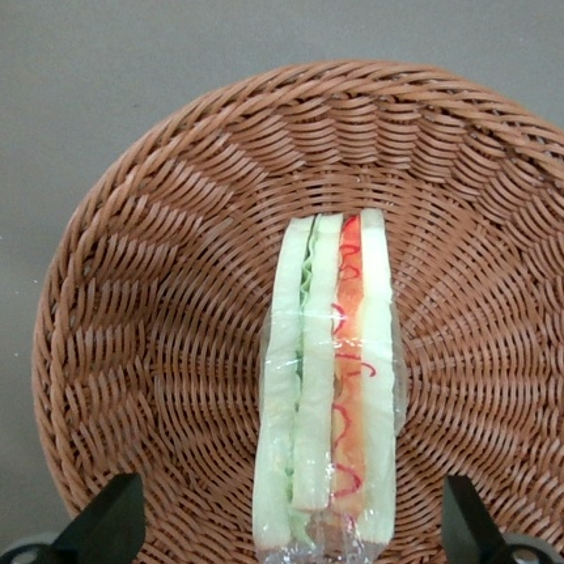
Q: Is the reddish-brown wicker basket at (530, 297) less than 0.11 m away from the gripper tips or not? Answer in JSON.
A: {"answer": false}
